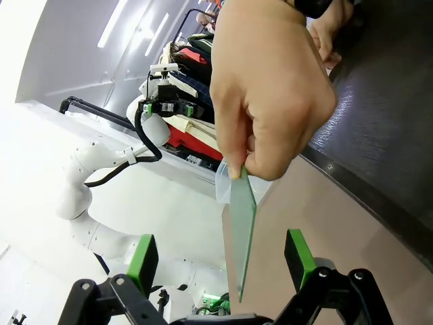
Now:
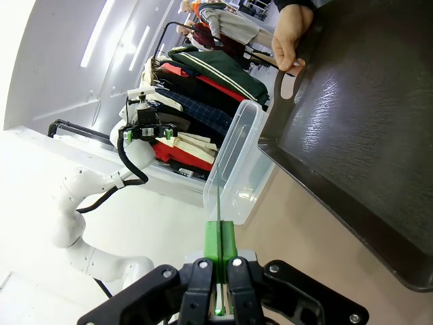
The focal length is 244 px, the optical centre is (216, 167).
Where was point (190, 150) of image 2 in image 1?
[201, 137]
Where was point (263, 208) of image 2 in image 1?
[276, 193]
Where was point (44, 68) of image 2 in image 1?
[61, 45]
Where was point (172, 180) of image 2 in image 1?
[180, 166]
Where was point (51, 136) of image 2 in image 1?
[63, 112]
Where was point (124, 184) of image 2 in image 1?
[137, 160]
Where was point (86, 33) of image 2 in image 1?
[106, 14]
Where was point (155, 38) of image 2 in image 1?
[173, 25]
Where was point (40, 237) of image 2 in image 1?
[42, 213]
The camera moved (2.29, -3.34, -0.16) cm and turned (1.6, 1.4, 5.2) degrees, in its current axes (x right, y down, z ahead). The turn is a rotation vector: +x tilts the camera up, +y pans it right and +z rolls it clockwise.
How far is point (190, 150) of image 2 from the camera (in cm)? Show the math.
In image 1: (201, 137)
Lens distortion: small
Without the rotation = (201, 137) rotated by (-1.6, -1.4, -5.2) degrees = (193, 146)
Parallax in y = 146 − 150 = -4 px, too small to triangulate
Depth ≈ 192.1 cm
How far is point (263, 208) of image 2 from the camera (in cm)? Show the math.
In image 1: (276, 193)
Lens distortion: small
Without the rotation = (276, 193) rotated by (-1.6, -1.4, -5.2) degrees = (272, 194)
Parallax in y = 194 − 208 = -14 px
Pixels from centre = 194 − 167 = 27 px
Depth = (focal length × move down − pixels from centre × move ahead) / parallax = (244 × (-3.34) − 27 × (-0.16)) / (-14) = (-814.96 − (-4.32)) / (-14) = -810.64 / (-14) = 57.9 cm
